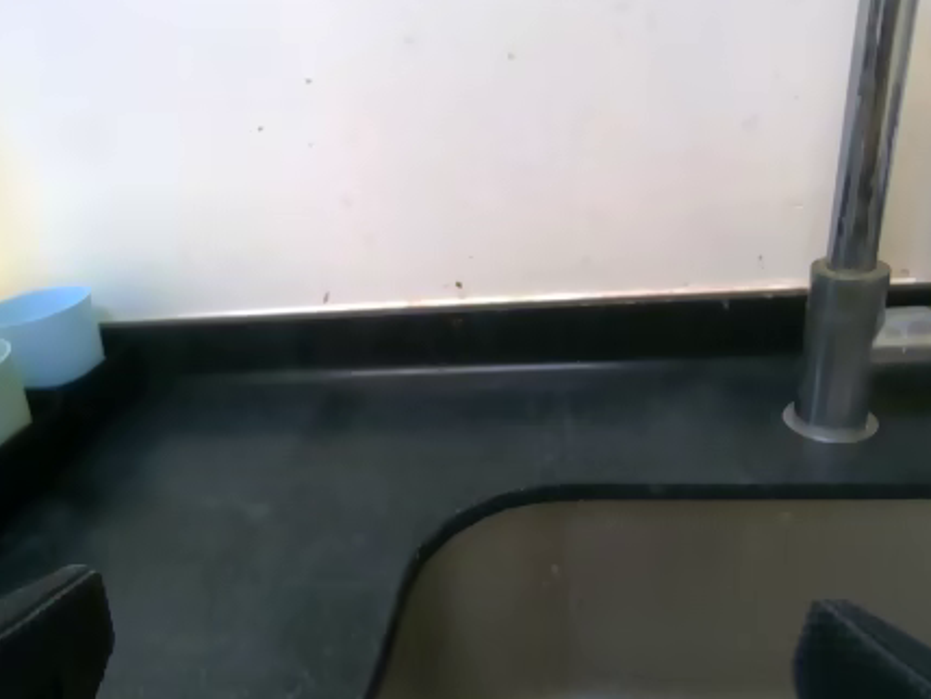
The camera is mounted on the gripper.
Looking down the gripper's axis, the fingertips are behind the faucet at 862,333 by 10.5 in.
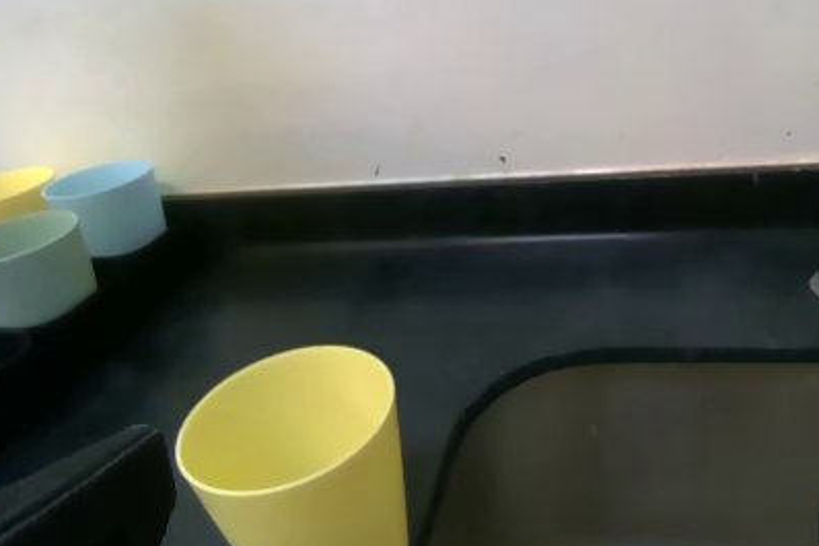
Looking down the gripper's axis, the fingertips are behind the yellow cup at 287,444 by 5.0 in.
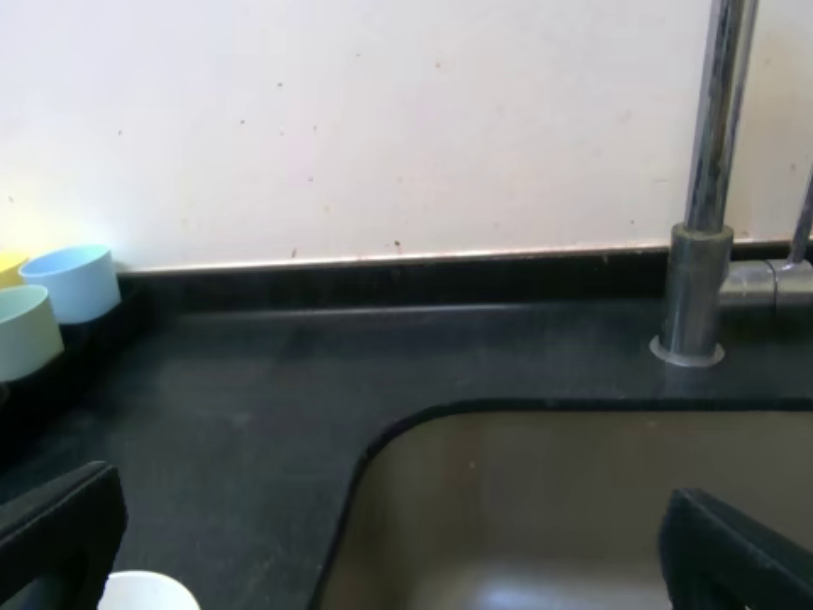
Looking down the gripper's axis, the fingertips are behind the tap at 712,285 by 10.5 in.
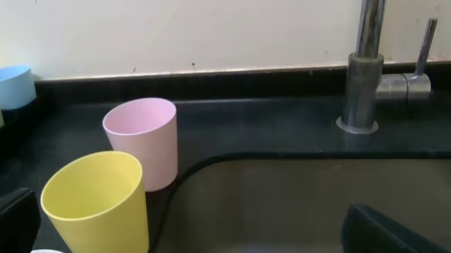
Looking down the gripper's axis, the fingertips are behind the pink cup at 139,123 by 9.3 in.
